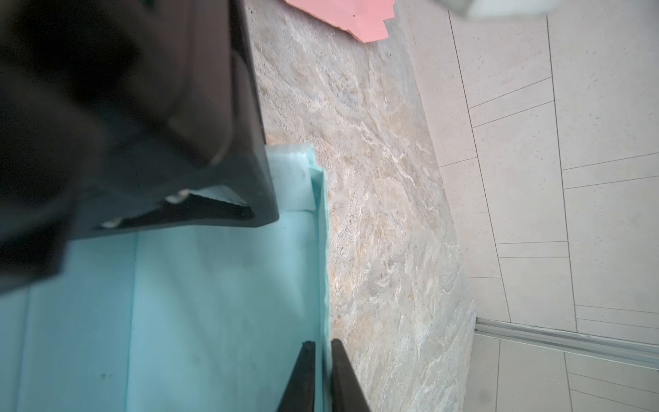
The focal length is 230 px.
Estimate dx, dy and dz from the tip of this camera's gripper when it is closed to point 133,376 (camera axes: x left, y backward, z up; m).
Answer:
(0.092, -0.022, -0.022)

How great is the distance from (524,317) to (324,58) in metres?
0.764

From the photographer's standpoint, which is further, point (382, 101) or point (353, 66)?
point (382, 101)

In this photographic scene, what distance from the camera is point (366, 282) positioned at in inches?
10.87

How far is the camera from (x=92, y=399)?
0.340 feet

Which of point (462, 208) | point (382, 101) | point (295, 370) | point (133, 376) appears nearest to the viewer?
point (295, 370)

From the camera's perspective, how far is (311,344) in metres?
0.091

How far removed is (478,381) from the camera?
1.893 feet

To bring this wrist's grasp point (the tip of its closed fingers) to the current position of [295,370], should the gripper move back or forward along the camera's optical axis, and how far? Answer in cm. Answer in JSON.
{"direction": "back", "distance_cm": 1.8}

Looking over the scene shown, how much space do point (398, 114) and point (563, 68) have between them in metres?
0.276

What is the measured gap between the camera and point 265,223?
4.17 inches

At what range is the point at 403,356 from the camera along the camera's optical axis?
1.069 feet

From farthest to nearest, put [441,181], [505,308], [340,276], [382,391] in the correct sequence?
[505,308] > [441,181] > [382,391] > [340,276]

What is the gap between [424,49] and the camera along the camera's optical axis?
46.8 centimetres

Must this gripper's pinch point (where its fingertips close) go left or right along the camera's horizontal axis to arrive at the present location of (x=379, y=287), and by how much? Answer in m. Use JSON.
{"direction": "right", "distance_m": 0.081}

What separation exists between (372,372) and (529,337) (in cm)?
60.3

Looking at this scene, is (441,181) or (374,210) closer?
(374,210)

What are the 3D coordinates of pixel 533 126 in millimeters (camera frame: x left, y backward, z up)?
(-404, -433, 168)

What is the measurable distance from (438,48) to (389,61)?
158 millimetres

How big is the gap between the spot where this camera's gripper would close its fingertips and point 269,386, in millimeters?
38

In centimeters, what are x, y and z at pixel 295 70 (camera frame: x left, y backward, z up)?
(2.2, -22.2, 13.6)

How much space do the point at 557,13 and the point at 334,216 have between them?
0.477 metres

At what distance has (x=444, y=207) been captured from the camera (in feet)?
1.749

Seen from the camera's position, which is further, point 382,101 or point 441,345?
point 441,345

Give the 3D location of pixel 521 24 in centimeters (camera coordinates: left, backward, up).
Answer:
(-33.8, -38.5, 30.7)

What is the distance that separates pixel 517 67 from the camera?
1.345ft

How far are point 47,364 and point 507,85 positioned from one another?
25.15 inches
